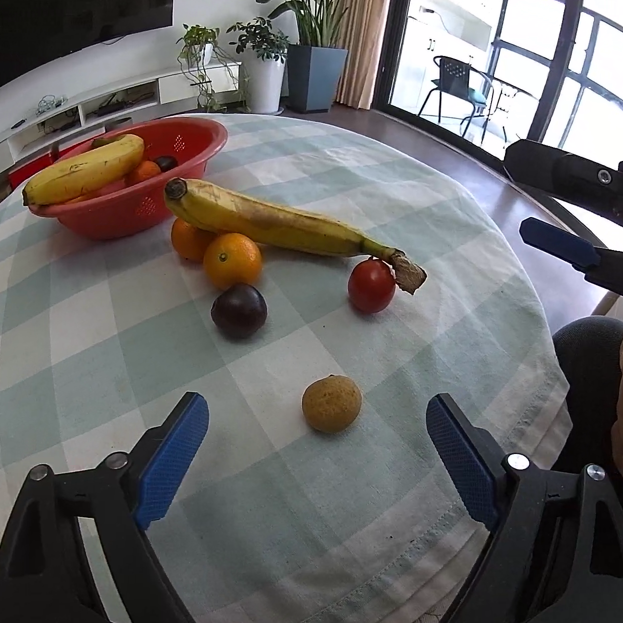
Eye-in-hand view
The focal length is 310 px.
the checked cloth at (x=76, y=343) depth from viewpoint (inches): 6
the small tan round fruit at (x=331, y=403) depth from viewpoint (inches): 5
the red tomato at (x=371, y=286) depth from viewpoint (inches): 7
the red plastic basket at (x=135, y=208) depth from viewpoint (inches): 7
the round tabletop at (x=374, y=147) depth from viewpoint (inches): 15
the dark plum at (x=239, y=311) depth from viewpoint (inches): 6
